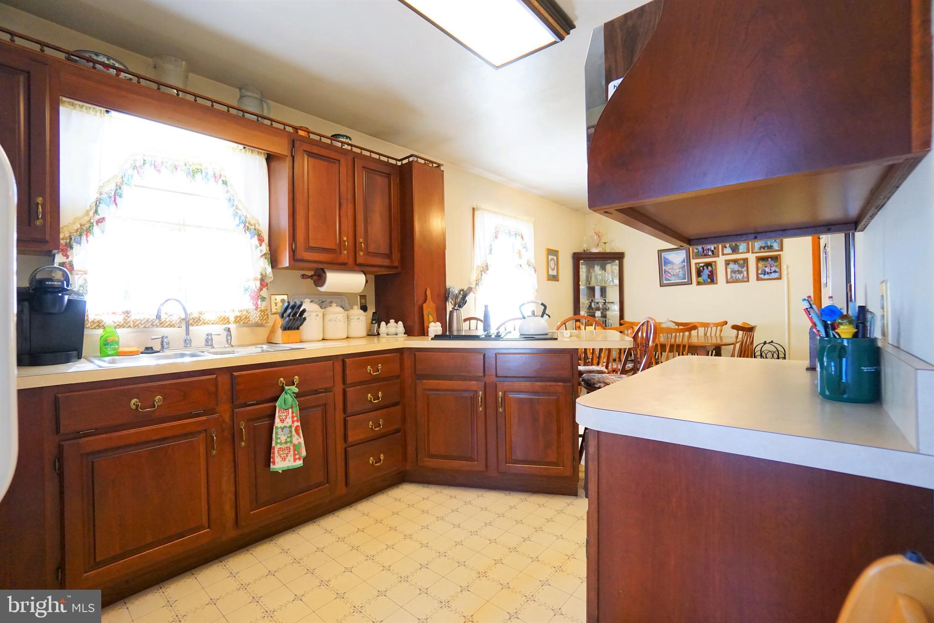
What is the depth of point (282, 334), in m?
2.348
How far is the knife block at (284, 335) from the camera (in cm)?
240.4
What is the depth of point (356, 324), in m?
2.706
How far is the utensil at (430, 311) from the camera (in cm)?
278.7
